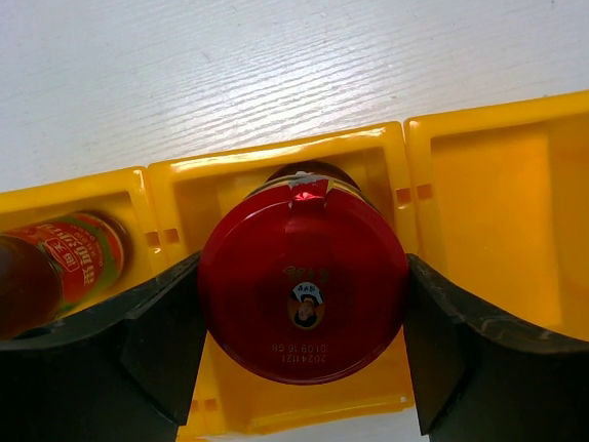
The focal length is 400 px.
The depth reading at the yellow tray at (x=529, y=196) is 26.6 cm.
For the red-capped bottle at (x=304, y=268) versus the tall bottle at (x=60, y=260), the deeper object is the tall bottle.
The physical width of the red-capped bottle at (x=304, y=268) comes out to 6.2 cm.
